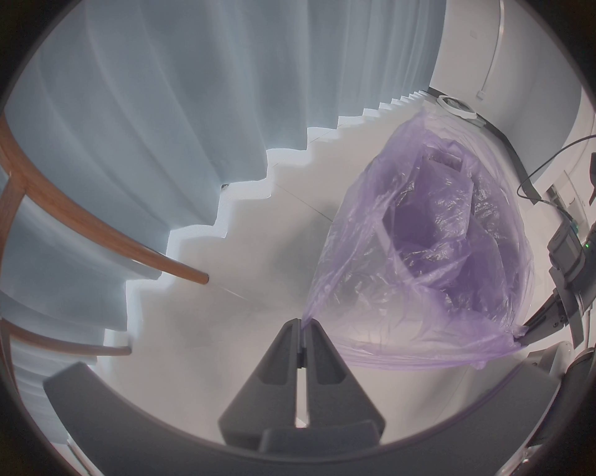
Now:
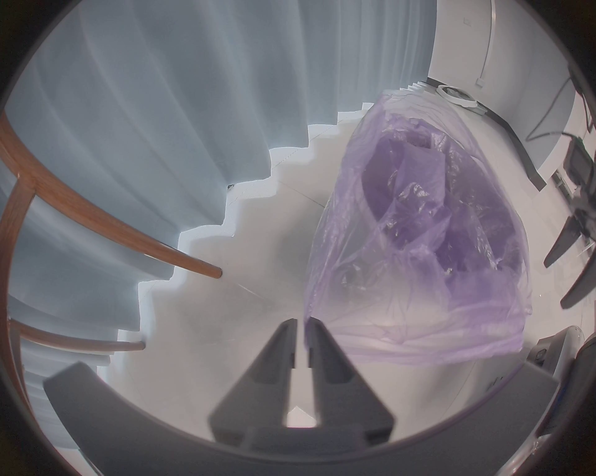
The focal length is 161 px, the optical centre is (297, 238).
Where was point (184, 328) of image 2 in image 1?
[171, 331]
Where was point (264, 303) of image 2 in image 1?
[254, 309]
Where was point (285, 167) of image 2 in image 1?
[281, 169]
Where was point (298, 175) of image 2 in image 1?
[294, 178]
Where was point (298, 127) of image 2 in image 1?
[298, 130]
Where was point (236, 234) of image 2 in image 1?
[228, 236]
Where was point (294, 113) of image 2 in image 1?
[294, 115]
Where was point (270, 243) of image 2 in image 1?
[263, 247]
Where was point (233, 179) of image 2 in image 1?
[227, 179]
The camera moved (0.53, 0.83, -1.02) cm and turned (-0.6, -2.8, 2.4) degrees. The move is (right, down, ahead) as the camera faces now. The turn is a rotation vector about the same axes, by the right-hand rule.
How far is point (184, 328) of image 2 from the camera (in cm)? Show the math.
In image 1: (171, 331)
Lens distortion: too large to triangulate
Estimated depth ≈ 35.4 cm
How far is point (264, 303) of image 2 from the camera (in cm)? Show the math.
In image 1: (254, 309)
Lens distortion: small
With the camera's turn undone = (254, 309) rotated by (0.6, 2.8, -2.4) degrees = (265, 308)
Disparity in y = 308 − 303 = 5 px, too small to triangulate
Estimated depth ≈ 35.0 cm
